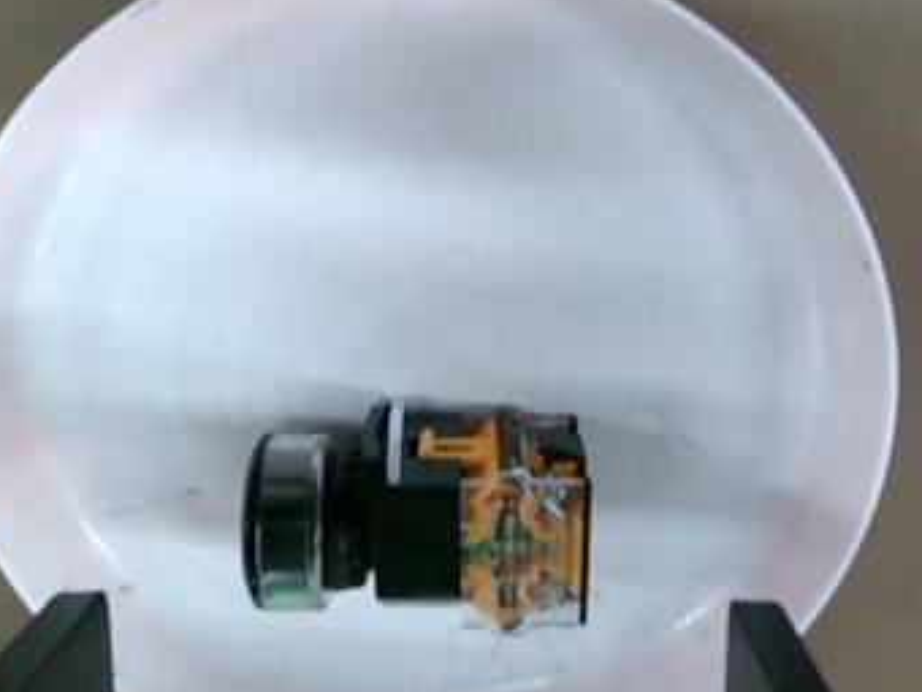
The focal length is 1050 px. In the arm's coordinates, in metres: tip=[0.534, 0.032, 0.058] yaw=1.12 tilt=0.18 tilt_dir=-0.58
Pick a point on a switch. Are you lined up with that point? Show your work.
Switch: pixel (424, 522)
Where the gripper would land: (441, 508)
Offset right in the picture: about -0.003 m
Offset up in the picture: about -0.003 m
Picture right, in the arm's axes = (cos(yaw), sin(yaw)) = (cos(1.12), sin(1.12)) = (0.436, 0.900)
Picture up, in the arm's axes = (-sin(yaw), cos(yaw)) = (-0.900, 0.436)
Move = offset right * picture right + offset up * picture up = -0.003 * (0.436, 0.900) + (-0.003) * (-0.900, 0.436) = (0.001, -0.004) m
Goal = tip + move = (0.534, 0.032) + (0.001, -0.004) = (0.535, 0.028) m
Length of the move = sqrt(0.001^2 + (-0.004)^2) = 0.004 m
Lined up (within 0.02 m)? 0.004 < 0.02, so yes
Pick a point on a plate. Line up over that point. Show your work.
Plate: pixel (435, 185)
Where the gripper would land: (441, 508)
Offset right in the picture: about -0.001 m
Offset up in the picture: about 0.056 m
Picture right, in the arm's axes = (cos(yaw), sin(yaw)) = (cos(1.12), sin(1.12)) = (0.436, 0.900)
Picture up, in the arm's axes = (-sin(yaw), cos(yaw)) = (-0.900, 0.436)
Move = offset right * picture right + offset up * picture up = -0.001 * (0.436, 0.900) + 0.056 * (-0.900, 0.436) = (-0.051, 0.024) m
Goal = tip + move = (0.534, 0.032) + (-0.051, 0.024) = (0.483, 0.056) m
Length of the move = sqrt((-0.051)^2 + 0.024^2) = 0.056 m
Lined up already (within 0.02 m)? 0.056 >= 0.02, so no
